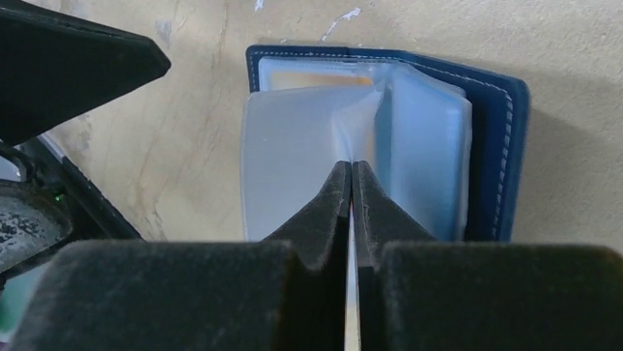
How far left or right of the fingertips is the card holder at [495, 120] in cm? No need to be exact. Right by 5 centimeters
